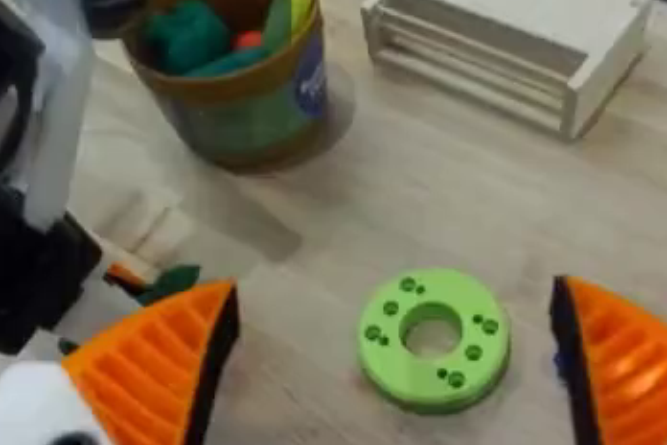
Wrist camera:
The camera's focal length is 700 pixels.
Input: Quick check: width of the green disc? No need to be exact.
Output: 9 centimeters
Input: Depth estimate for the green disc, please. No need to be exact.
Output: 39 centimeters
